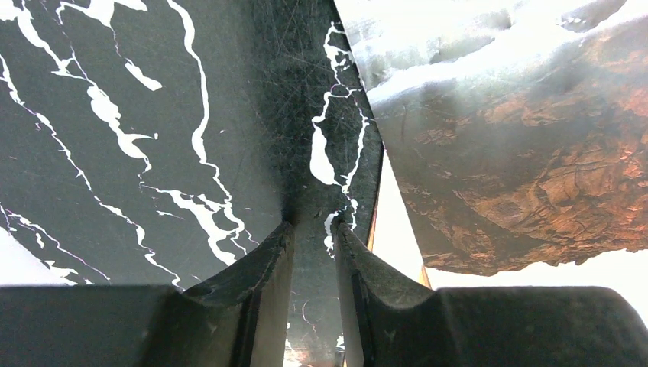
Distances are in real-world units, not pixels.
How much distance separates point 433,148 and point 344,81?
41mm

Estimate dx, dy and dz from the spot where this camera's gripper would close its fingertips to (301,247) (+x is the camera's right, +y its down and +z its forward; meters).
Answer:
(-0.006, 0.011, 0.008)

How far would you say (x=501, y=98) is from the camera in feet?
0.34

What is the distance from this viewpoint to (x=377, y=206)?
136mm

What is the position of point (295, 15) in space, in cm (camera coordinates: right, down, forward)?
(-0.6, -4.6, 8.9)

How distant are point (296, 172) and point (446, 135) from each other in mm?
55

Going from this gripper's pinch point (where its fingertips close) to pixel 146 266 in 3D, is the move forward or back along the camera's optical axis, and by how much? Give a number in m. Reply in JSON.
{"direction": "forward", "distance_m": 0.020}

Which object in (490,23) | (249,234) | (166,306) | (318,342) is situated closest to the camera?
(166,306)

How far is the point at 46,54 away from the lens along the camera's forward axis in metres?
0.10

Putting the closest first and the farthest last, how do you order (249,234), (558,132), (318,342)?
1. (558,132)
2. (249,234)
3. (318,342)

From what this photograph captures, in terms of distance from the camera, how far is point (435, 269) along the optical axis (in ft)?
0.54

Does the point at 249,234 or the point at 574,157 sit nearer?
the point at 574,157

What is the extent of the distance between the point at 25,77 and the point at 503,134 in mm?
154

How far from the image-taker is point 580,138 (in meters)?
0.11

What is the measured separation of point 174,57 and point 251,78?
23 millimetres

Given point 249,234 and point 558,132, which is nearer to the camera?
point 558,132

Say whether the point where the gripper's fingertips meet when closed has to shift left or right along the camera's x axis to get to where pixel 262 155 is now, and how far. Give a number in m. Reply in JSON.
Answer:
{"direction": "left", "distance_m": 0.018}

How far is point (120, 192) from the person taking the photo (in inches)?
5.26

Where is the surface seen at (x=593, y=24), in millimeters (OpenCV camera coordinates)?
(74, -44, 87)

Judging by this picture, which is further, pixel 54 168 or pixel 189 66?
pixel 54 168

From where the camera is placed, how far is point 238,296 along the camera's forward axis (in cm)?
6.7

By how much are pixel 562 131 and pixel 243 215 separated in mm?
123

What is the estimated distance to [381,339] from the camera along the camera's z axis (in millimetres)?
52

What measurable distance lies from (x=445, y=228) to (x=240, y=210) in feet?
0.29

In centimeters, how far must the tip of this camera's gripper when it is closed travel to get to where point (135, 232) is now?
8.2

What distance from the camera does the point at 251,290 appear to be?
7.3cm

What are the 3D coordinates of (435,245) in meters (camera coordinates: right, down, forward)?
(0.054, 0.027, 0.152)
